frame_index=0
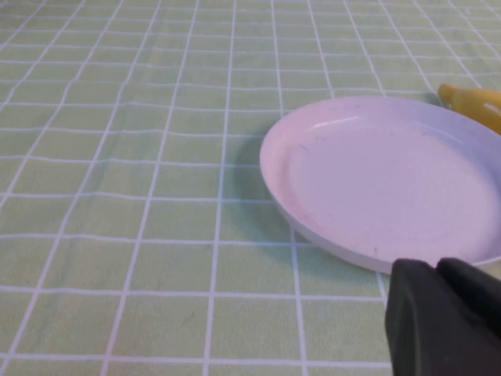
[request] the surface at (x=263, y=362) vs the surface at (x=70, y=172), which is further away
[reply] the surface at (x=70, y=172)
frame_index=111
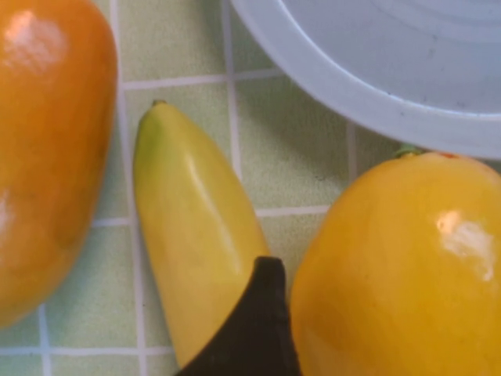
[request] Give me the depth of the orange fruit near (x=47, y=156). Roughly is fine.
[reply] approximately 14 cm
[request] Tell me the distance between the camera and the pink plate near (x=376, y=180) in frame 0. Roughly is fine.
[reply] approximately 34 cm
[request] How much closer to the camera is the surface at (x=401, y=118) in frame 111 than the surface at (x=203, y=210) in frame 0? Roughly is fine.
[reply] 17 cm
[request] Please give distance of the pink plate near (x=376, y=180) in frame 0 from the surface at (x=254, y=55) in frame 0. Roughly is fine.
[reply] approximately 23 cm
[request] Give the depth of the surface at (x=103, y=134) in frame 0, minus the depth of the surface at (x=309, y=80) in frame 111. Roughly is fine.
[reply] 23 cm
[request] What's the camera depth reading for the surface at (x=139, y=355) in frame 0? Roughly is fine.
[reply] approximately 24 cm
